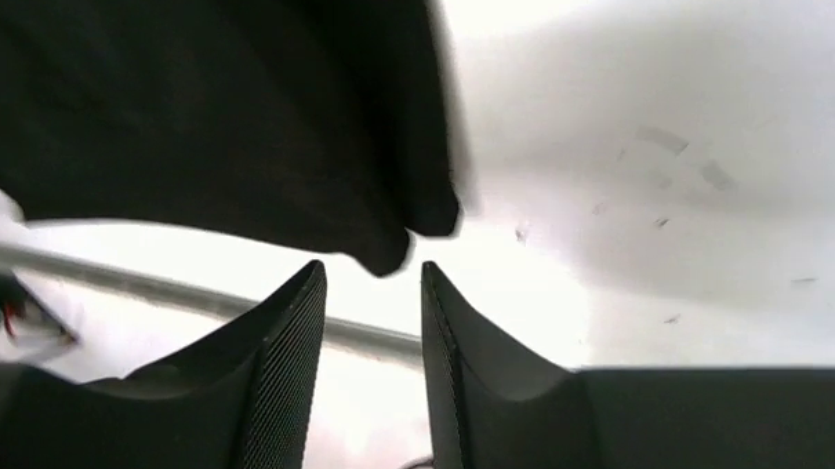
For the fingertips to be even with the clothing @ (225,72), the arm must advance 9.3 centimeters.
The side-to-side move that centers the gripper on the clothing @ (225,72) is 6.0 centimeters to the left.
